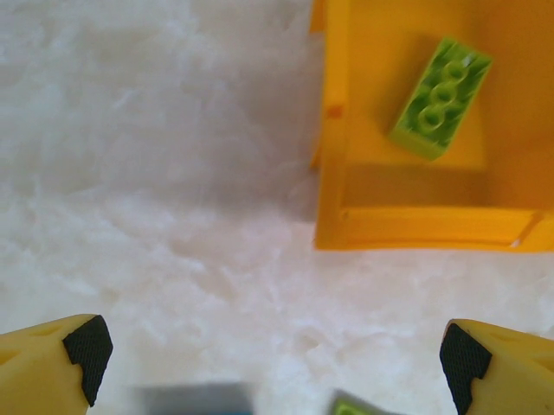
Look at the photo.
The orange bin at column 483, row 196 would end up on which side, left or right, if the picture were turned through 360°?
right
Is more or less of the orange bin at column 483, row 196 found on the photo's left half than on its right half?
less
